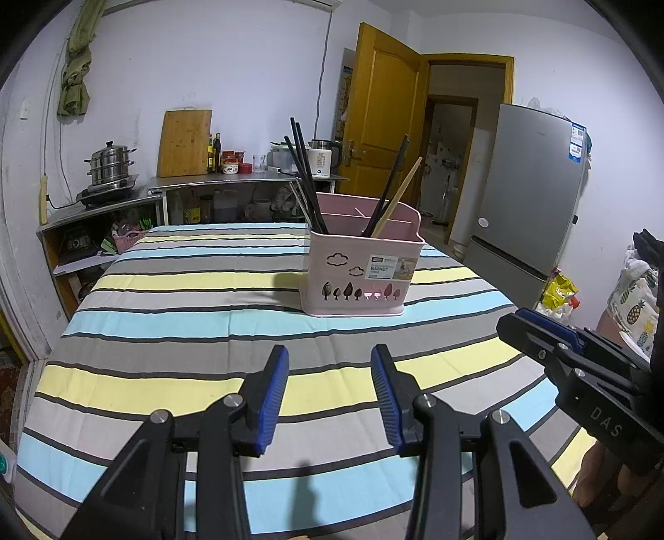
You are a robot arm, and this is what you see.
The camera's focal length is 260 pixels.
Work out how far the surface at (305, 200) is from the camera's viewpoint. I'd say 26.6 centimeters.
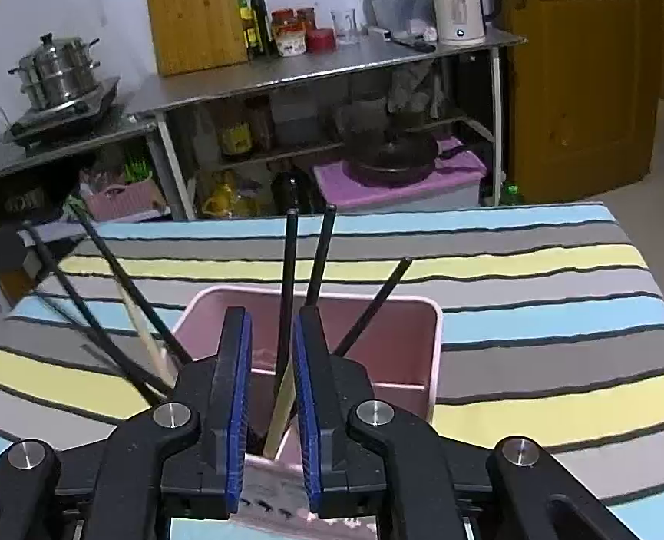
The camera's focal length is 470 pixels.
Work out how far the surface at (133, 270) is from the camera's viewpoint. I'd say 55.9 centimeters.
